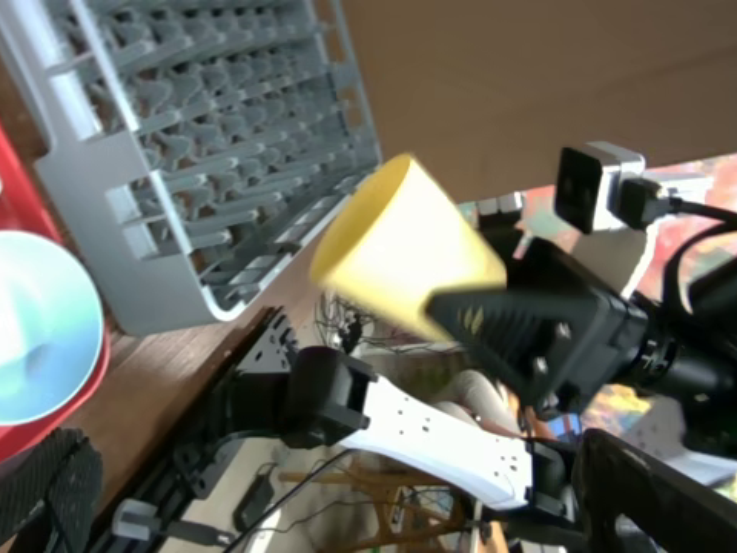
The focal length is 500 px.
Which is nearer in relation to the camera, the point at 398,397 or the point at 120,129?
the point at 120,129

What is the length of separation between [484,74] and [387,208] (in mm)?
657

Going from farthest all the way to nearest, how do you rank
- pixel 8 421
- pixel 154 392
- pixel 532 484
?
1. pixel 532 484
2. pixel 154 392
3. pixel 8 421

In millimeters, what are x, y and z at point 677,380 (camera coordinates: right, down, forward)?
(175, 59, 291)

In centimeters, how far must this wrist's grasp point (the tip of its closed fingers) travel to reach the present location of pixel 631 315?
20.3

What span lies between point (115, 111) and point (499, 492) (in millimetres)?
459

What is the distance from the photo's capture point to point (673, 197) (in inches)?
9.96

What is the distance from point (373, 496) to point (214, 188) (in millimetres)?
1920

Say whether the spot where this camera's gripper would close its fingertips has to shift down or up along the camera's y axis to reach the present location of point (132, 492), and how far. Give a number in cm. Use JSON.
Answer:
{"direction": "down", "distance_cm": 14.3}

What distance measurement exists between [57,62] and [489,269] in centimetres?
31.0

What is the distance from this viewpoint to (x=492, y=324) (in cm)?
24.8

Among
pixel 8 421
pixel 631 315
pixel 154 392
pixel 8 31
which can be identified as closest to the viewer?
pixel 631 315

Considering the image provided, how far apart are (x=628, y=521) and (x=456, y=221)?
17.8 centimetres

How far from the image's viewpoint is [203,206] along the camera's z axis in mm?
499

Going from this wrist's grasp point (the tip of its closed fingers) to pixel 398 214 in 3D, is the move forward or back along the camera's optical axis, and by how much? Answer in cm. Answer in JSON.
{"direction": "forward", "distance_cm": 13.1}

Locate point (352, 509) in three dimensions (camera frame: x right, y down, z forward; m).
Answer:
(-0.082, 1.145, 2.441)

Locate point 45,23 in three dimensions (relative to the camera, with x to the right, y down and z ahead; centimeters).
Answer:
(-21.1, -16.5, 31.0)

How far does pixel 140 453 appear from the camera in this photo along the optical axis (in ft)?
1.377

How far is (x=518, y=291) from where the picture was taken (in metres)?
0.248

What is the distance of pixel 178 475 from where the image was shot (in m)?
0.429

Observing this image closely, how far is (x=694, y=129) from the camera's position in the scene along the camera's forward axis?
2.467ft

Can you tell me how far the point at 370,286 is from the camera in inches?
9.23

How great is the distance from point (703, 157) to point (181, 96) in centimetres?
74.0

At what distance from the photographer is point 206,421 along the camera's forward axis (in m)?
0.459

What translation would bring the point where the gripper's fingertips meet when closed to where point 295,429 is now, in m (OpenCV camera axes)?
(-0.057, 0.100, 0.339)

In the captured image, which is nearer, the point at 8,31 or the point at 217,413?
the point at 8,31

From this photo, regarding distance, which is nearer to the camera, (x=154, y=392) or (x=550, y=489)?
(x=154, y=392)
